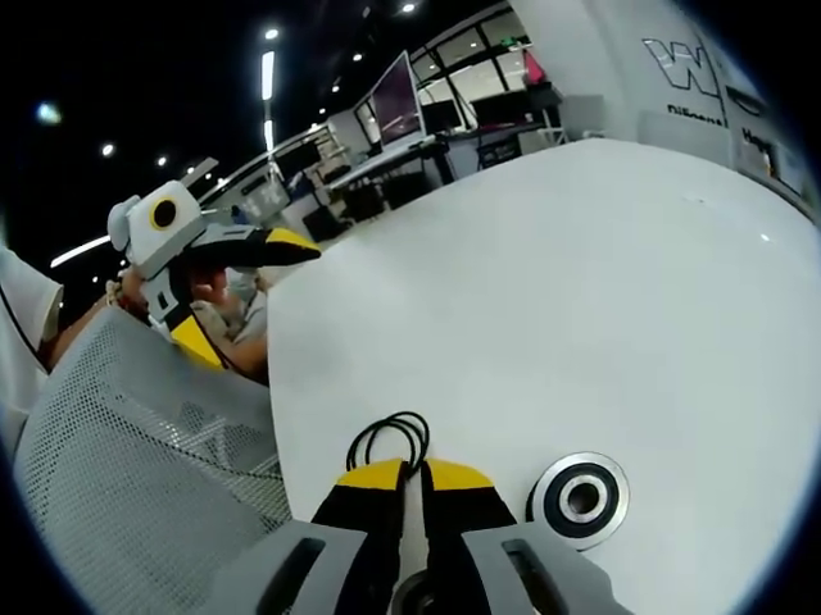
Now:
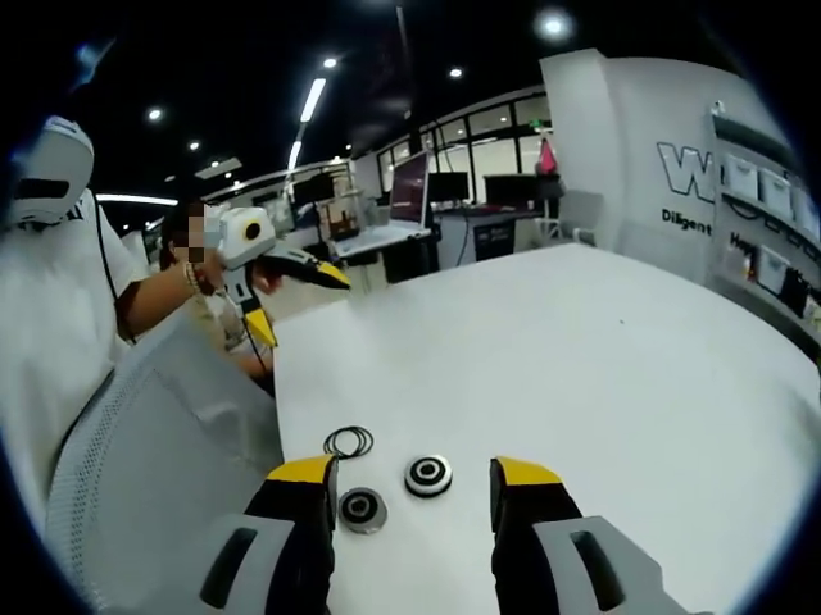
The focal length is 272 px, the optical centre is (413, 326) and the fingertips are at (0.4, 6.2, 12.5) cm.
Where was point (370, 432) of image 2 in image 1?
[421, 417]
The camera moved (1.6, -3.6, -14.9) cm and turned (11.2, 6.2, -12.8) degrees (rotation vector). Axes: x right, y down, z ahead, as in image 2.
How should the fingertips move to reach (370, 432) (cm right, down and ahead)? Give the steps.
Match in image 1: (421, 417)
Lens distortion: too large to triangulate
Depth by eye ≈ 28.4 cm
Right of the camera ≈ -4.9 cm
Down from the camera ≈ 11.8 cm
From the fingertips = (right, down, depth) - fingertips = (-4.9, 11.8, 28.4) - (0.4, 6.2, 12.5) = (-5.3, 5.6, 15.9) cm
Between the fingers? no
